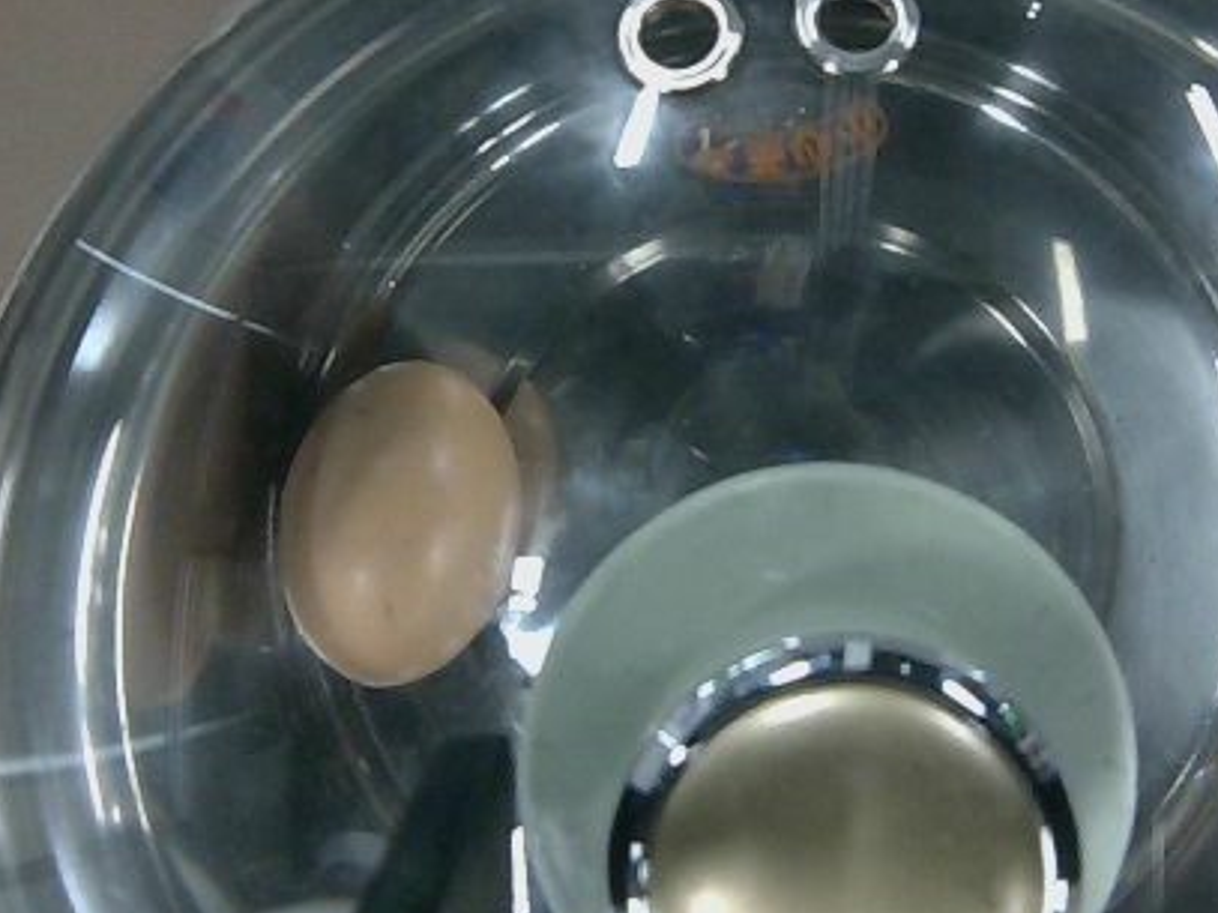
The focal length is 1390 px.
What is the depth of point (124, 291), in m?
0.193
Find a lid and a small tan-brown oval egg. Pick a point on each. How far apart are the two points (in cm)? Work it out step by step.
Lid: pixel (701, 148), depth ~ 25.7 cm
Small tan-brown oval egg: pixel (402, 486), depth ~ 24.7 cm
Gap across the image ~ 8.0 cm
Depth gap = 25.7 - 24.7 = 1.0 cm
Straight-line distance = sqrt(gap across the image**2 + depth gap**2) = sqrt(8.0**2 + 1.0**2) = 8.1 cm
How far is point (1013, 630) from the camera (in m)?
0.147
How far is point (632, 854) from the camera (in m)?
0.128
